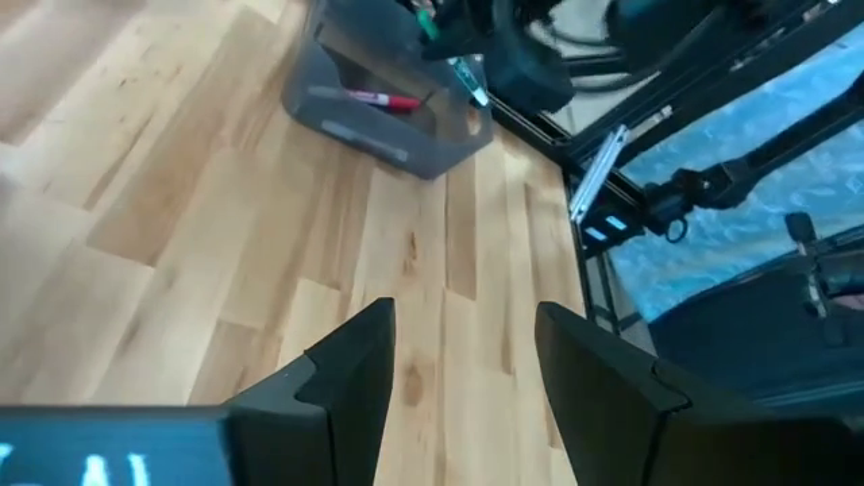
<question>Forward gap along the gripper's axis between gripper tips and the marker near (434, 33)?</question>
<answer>290 millimetres</answer>
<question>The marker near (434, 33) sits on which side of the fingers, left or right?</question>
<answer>Left</answer>
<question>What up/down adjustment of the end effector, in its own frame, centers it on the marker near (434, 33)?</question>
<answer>98 millimetres up</answer>
